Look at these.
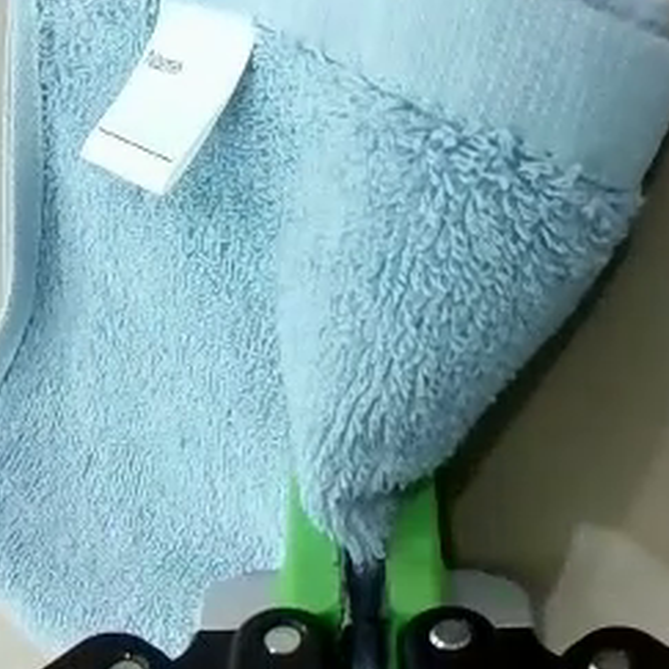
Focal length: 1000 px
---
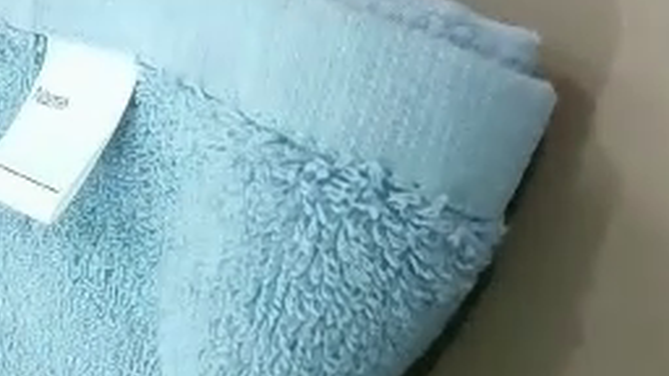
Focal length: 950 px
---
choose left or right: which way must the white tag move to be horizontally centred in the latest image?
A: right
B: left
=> A
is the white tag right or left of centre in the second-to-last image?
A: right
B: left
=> B
